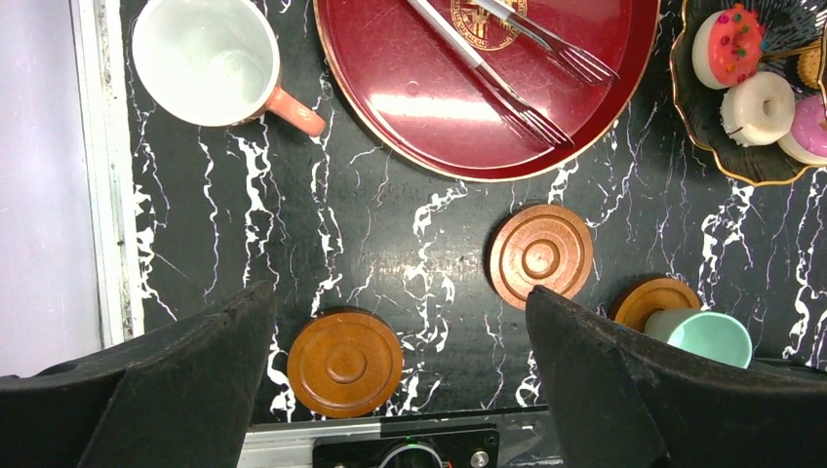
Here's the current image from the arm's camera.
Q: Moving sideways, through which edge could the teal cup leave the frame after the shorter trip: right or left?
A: Right.
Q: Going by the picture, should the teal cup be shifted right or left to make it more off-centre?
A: Right.
